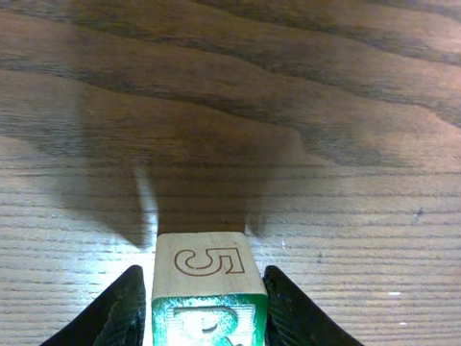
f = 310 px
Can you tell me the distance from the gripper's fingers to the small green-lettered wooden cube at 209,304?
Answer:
~0.7 in
